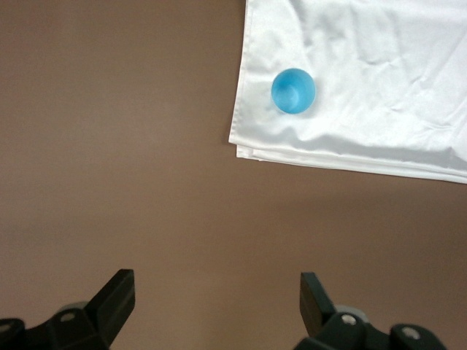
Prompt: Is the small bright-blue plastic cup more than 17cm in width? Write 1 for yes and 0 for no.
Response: 0

